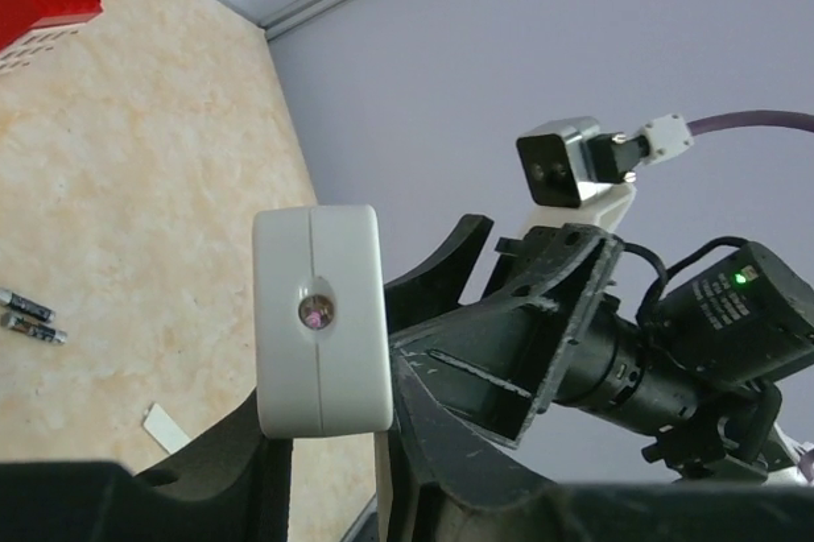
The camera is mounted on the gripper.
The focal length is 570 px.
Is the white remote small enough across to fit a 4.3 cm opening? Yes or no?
Yes.
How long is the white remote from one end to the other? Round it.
4 cm.
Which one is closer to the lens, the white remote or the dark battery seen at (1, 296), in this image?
The white remote.
